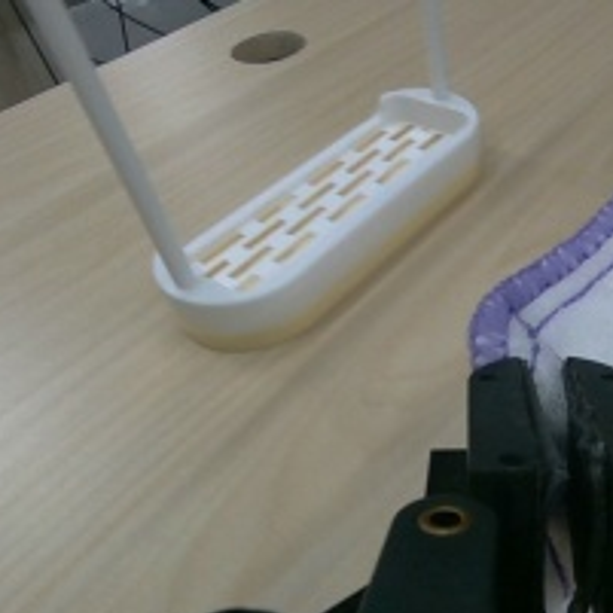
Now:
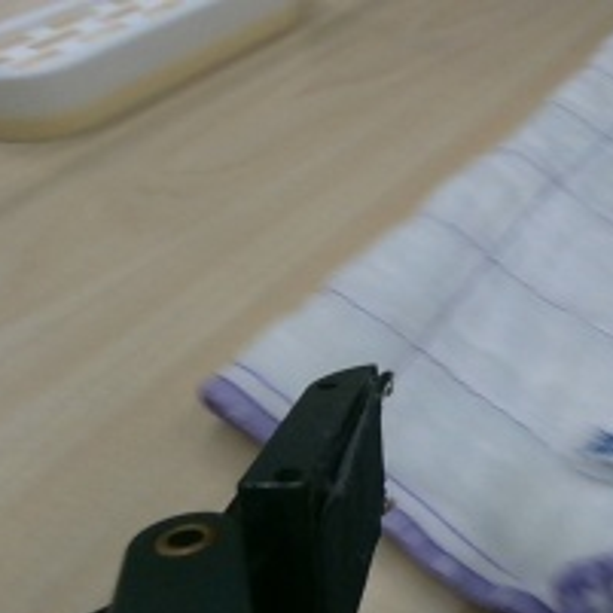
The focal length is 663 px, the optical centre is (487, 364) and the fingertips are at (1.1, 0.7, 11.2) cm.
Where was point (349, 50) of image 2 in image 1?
[538, 203]
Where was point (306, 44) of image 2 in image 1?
[495, 200]
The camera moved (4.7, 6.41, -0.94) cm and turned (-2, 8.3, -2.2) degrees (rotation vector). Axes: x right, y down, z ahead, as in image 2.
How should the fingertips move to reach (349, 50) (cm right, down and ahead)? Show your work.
In image 1: (538, 203)
Lens distortion: small
Without the rotation = (538, 203) rotated by (2, -8.3, 2.2) degrees = (448, 179)
Shift in y = 179 - 50 = 129 px
Pixels from centre = 179 - 364 = -185 px
Depth = (focal length * move down - pixels from centre * move ahead) / shift = (663 * 6.41 - (-185) * (-0.94)) / 129 = (4249.83 - 173.9) / 129 = 4075.93 / 129 = 31.6 cm
Right of the camera ~ -6.7 cm
Down from the camera ~ -15.1 cm
From the fingertips = (right, down, depth) - fingertips = (-6.7, -15.1, 31.6) - (1.1, 0.7, 11.2) = (-7.8, -15.8, 20.4) cm
Between the fingers? no
